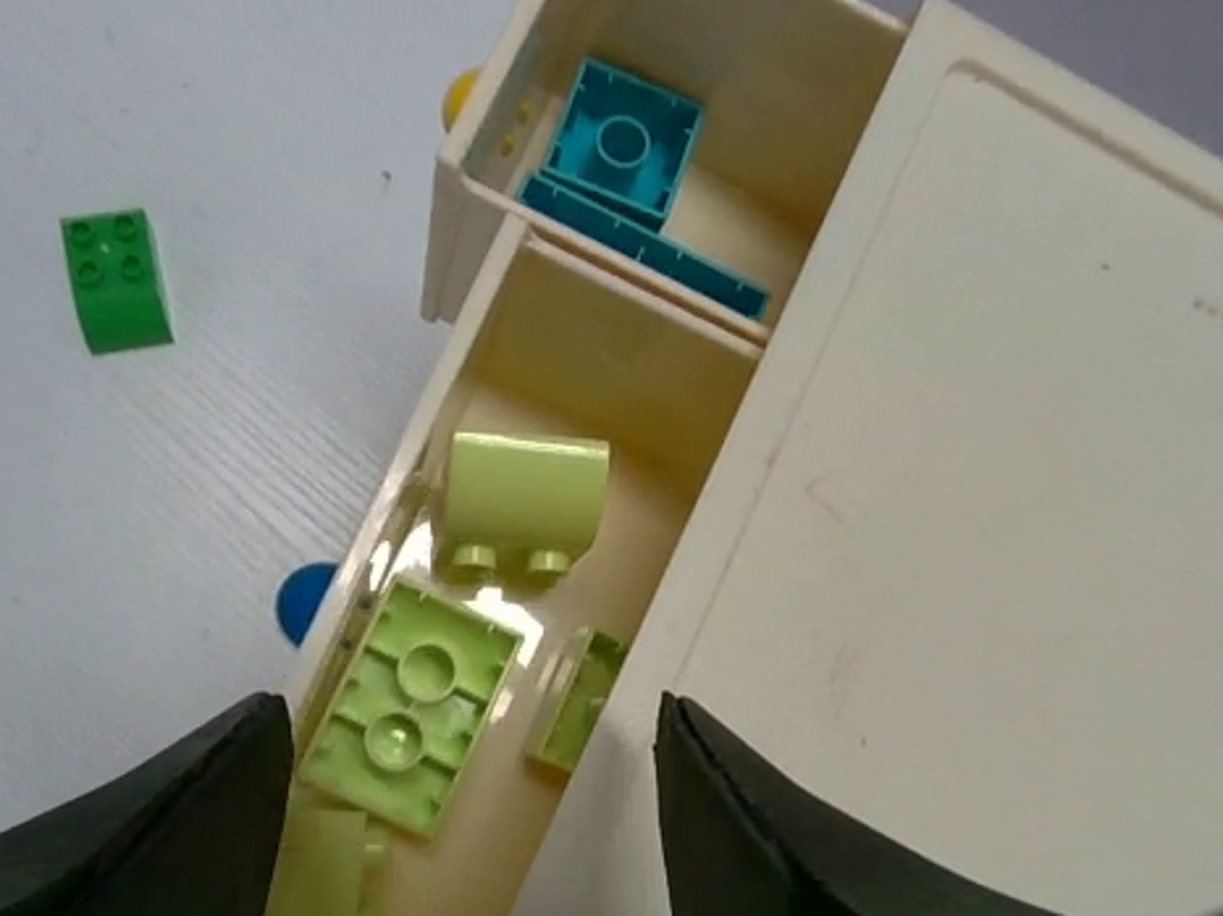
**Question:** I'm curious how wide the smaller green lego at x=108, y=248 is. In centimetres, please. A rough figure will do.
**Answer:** about 3 cm

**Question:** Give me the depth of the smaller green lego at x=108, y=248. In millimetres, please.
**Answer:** about 384 mm

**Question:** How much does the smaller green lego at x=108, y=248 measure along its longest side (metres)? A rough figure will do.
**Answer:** about 0.05 m

